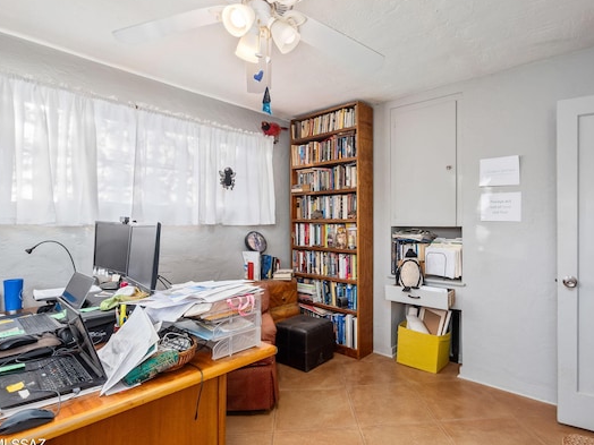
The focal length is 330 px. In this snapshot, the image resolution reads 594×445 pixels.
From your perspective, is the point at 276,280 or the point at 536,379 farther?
the point at 276,280

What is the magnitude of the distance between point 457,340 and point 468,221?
1.23 metres

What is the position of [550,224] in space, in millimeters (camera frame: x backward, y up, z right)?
(-2312, -17, 1812)

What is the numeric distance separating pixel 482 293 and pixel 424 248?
59 centimetres

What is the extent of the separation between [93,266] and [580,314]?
321 centimetres

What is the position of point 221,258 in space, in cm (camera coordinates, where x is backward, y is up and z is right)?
(-323, -35, -72)

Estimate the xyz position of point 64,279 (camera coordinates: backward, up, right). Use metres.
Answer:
(-2.34, -0.39, -1.59)

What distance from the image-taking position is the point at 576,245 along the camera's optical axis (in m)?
2.07

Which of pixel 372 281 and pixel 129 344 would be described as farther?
pixel 372 281

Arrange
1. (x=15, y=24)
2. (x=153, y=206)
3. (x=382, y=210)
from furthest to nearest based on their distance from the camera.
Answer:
1. (x=382, y=210)
2. (x=153, y=206)
3. (x=15, y=24)

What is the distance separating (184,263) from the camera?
9.72 ft

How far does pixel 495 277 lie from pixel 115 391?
261 centimetres

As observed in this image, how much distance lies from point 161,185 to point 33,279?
1.05 m

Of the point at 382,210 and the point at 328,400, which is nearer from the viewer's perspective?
the point at 328,400

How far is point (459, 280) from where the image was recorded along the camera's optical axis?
111 inches

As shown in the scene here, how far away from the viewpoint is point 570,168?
2080mm

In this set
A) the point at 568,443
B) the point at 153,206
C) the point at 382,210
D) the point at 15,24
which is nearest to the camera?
the point at 568,443

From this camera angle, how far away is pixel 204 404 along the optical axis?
132 centimetres

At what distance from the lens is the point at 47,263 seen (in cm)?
228

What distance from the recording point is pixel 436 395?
2.46 meters

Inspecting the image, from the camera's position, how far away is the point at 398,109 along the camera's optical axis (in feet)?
10.2

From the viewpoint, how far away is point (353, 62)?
1.64m

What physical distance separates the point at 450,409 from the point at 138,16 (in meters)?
3.17
